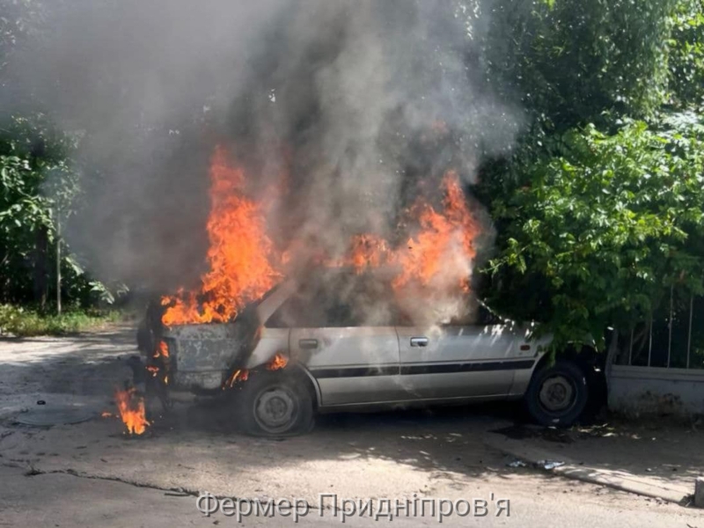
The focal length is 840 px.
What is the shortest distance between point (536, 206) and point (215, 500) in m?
4.09

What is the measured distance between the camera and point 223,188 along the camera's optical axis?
924 cm

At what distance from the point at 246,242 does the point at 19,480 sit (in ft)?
10.9

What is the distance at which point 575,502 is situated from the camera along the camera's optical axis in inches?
244

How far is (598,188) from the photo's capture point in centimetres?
781

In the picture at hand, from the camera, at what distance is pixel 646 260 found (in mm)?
7625

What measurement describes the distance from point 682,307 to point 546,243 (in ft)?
6.47

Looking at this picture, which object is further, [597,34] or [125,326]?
[125,326]

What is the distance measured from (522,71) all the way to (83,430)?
588 centimetres

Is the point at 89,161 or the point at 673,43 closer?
the point at 673,43

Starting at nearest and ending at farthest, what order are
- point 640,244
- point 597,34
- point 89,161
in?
point 640,244 < point 597,34 < point 89,161

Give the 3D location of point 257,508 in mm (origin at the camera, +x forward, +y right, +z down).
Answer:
(5832, -657, 1697)

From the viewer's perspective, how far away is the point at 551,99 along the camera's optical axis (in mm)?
9539

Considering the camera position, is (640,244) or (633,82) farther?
(633,82)

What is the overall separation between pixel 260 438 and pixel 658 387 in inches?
162

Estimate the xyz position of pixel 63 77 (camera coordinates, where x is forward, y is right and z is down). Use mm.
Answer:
(9758, -3350, -2174)

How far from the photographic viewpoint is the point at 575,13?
9.42 m

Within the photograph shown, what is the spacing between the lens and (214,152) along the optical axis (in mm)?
9727

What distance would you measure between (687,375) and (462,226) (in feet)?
8.92

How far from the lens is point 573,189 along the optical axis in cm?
792

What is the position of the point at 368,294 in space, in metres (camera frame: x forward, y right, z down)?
(8.02, 0.16, 0.29)

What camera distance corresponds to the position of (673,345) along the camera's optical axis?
8672mm

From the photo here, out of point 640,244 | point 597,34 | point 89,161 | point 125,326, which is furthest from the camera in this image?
point 125,326
